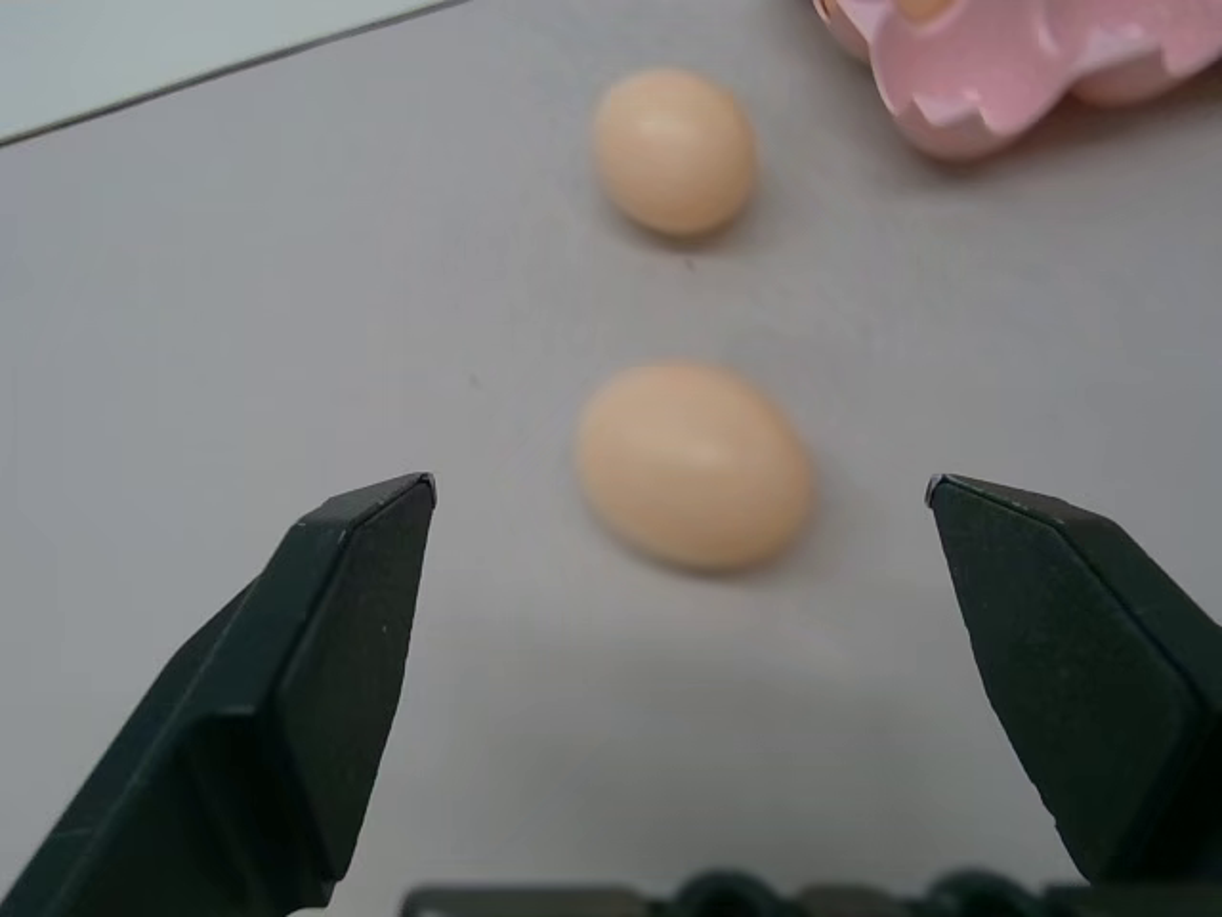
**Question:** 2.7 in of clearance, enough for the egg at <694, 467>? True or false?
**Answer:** true

